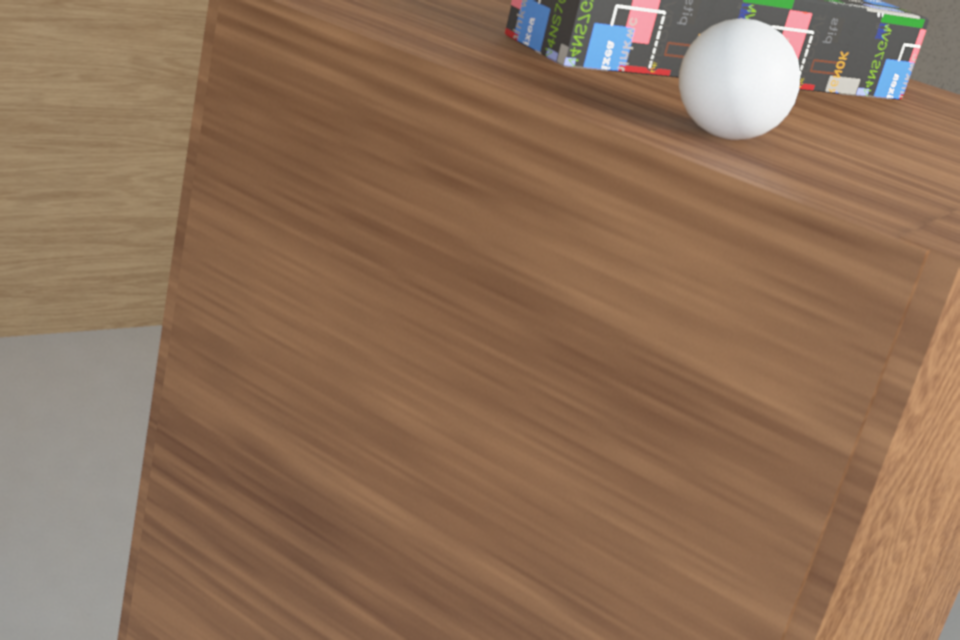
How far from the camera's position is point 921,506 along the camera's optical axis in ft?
1.563

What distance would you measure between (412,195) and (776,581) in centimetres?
17.7

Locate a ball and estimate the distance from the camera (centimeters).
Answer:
(739, 79), 41.3 centimeters

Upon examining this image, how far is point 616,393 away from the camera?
42.9cm

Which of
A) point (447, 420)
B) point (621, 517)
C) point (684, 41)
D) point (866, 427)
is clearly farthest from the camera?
point (684, 41)

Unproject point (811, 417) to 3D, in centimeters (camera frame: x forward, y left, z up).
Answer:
(39.2, -9.8, -2.9)

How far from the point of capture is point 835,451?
1.279 ft

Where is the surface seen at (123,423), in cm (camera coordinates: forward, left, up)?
(297.8, 79.9, -23.2)

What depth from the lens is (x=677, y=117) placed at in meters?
0.451

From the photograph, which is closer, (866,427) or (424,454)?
(866,427)

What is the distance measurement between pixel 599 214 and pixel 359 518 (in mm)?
162

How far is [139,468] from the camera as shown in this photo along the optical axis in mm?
2822

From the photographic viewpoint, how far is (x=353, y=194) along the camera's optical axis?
0.476m

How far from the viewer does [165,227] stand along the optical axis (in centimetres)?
335.7

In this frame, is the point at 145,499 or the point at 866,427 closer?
the point at 866,427

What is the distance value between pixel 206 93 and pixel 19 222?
2792mm

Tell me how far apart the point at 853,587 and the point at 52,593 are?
2.181 metres

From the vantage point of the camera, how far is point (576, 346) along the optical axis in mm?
434
